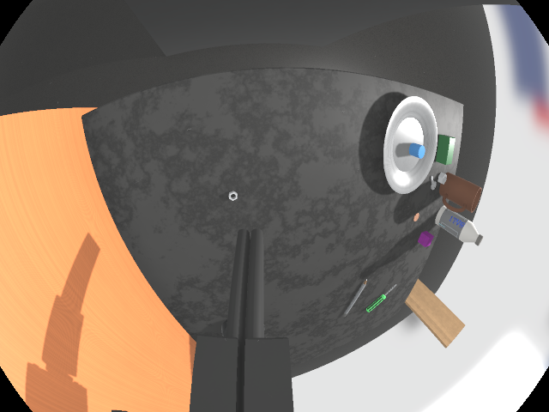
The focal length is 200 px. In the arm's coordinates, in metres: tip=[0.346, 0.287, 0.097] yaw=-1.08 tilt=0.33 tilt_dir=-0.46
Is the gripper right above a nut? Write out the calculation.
Nut: pixel (234, 197)
Where the gripper would land: (232, 185)
Offset right in the picture ≈ 0.001 m
Offset up in the picture ≈ -0.014 m
Picture right, in the arm's axes = (cos(yaw), sin(yaw)) = (cos(-1.08), sin(-1.08)) = (0.471, -0.882)
Picture up, in the arm's axes = (-sin(yaw), cos(yaw)) = (0.882, 0.471)
Move = offset right * picture right + offset up * picture up = 0.001 * (0.471, -0.882) + (-0.014) * (0.882, 0.471) = (-0.012, -0.007) m
Goal = tip + move = (0.346, 0.287) + (-0.012, -0.007) = (0.334, 0.280) m
Distance to move = sqrt((-0.012)^2 + (-0.007)^2) = 0.014 m
Lined up (within 0.02 m)? 0.014 < 0.02, so yes
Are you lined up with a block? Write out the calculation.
Block: pixel (445, 149)
Where the gripper would land: (232, 185)
Offset right in the picture ≈ 0.434 m
Offset up in the picture ≈ 0.054 m
Picture right, in the arm's axes = (cos(yaw), sin(yaw)) = (cos(-1.08), sin(-1.08)) = (0.471, -0.882)
Picture up, in the arm's axes = (-sin(yaw), cos(yaw)) = (0.882, 0.471)
Move = offset right * picture right + offset up * picture up = 0.434 * (0.471, -0.882) + 0.054 * (0.882, 0.471) = (0.252, -0.357) m
Goal = tip + move = (0.346, 0.287) + (0.252, -0.357) = (0.598, -0.070) m
Distance to move = sqrt(0.252^2 + (-0.357)^2) = 0.437 m
Lined up (within 0.02 m)? 0.437 >= 0.02, so no
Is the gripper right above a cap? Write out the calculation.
Cap: pixel (417, 150)
Where the gripper would land: (232, 185)
Offset right in the picture ≈ 0.305 m
Offset up in the picture ≈ 0.045 m
Picture right, in the arm's axes = (cos(yaw), sin(yaw)) = (cos(-1.08), sin(-1.08)) = (0.471, -0.882)
Picture up, in the arm's axes = (-sin(yaw), cos(yaw)) = (0.882, 0.471)
Move = offset right * picture right + offset up * picture up = 0.305 * (0.471, -0.882) + 0.045 * (0.882, 0.471) = (0.183, -0.248) m
Goal = tip + move = (0.346, 0.287) + (0.183, -0.248) = (0.529, 0.039) m
Distance to move = sqrt(0.183^2 + (-0.248)^2) = 0.308 m
Lined up (within 0.02 m)? 0.308 >= 0.02, so no
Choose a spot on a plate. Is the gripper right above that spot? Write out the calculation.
Plate: pixel (399, 141)
Where the gripper would land: (232, 185)
Offset right in the picture ≈ 0.271 m
Offset up in the picture ≈ 0.056 m
Picture right, in the arm's axes = (cos(yaw), sin(yaw)) = (cos(-1.08), sin(-1.08)) = (0.471, -0.882)
Picture up, in the arm's axes = (-sin(yaw), cos(yaw)) = (0.882, 0.471)
Move = offset right * picture right + offset up * picture up = 0.271 * (0.471, -0.882) + 0.056 * (0.882, 0.471) = (0.177, -0.213) m
Goal = tip + move = (0.346, 0.287) + (0.177, -0.213) = (0.523, 0.074) m
Distance to move = sqrt(0.177^2 + (-0.213)^2) = 0.277 m
Lined up (within 0.02 m)? 0.277 >= 0.02, so no
